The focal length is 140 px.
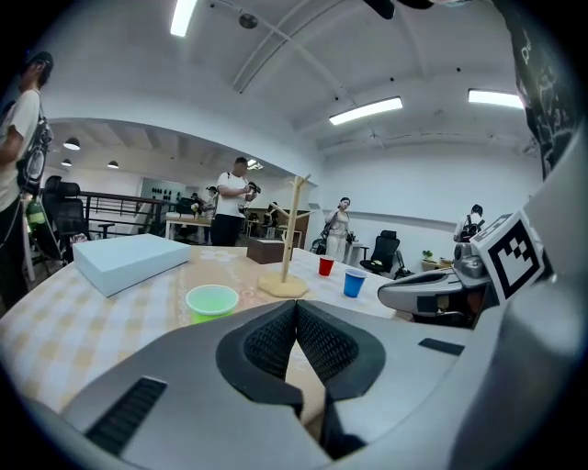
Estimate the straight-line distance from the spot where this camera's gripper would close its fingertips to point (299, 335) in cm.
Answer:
3.1

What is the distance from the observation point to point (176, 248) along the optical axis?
39.6 cm

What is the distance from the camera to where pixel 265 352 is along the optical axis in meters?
0.067

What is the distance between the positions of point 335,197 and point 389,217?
5.043ft

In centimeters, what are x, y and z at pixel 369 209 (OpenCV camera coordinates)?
(188.0, -59.1, 316.7)

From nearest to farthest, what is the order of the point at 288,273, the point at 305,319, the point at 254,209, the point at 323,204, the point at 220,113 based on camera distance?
the point at 305,319 < the point at 288,273 < the point at 220,113 < the point at 323,204 < the point at 254,209

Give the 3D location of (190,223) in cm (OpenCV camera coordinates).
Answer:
(-178.1, -17.4, 208.4)

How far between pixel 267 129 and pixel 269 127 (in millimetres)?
100

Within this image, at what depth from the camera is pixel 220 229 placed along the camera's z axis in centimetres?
178.7

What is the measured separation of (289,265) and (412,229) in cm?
324.1

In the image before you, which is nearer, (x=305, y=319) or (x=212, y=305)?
(x=305, y=319)

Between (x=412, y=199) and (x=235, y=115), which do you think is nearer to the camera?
(x=235, y=115)

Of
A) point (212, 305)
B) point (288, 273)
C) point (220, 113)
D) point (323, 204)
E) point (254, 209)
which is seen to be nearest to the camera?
point (212, 305)

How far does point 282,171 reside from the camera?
335.5 cm

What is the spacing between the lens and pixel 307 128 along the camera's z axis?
298.4cm

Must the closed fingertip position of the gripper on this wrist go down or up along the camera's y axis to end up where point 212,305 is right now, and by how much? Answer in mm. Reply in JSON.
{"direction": "down", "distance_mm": 56}

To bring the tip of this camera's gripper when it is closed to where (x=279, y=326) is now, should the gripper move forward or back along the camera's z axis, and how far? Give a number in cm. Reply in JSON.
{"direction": "back", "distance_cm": 2.7}

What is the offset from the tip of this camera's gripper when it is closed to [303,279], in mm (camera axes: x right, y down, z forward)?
(30, 123, 407)

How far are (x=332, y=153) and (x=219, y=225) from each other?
385.9 cm

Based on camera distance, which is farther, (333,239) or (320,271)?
(333,239)

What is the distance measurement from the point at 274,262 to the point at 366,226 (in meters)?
3.251

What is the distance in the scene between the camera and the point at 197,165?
13.574ft

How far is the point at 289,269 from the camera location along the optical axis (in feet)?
2.006

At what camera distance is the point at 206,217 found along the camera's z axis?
8.350ft

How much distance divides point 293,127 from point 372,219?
313.1cm

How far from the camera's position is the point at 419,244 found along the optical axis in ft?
7.908

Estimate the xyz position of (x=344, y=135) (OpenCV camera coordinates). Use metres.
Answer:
(1.376, -2.646, 3.160)
